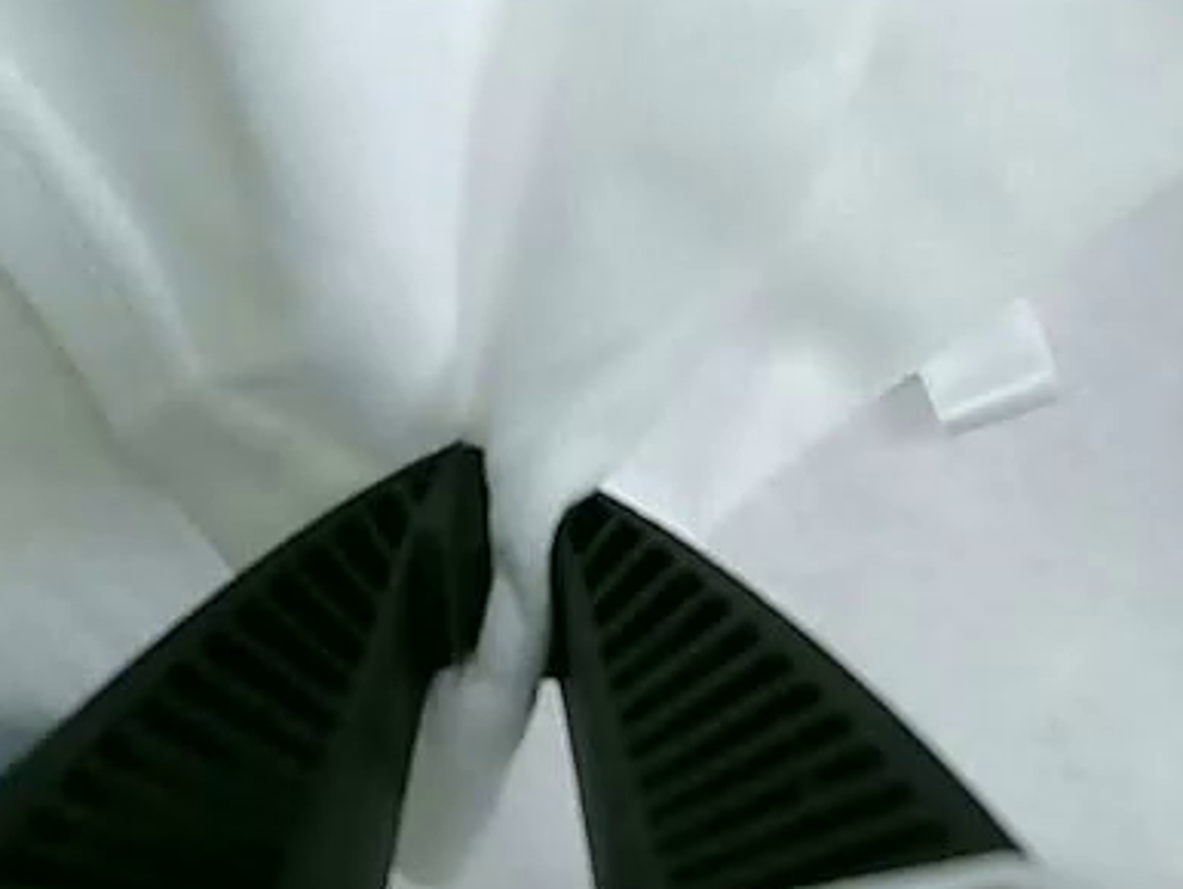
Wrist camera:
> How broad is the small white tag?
0.014 metres.
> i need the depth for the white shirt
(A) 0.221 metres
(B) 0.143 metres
B
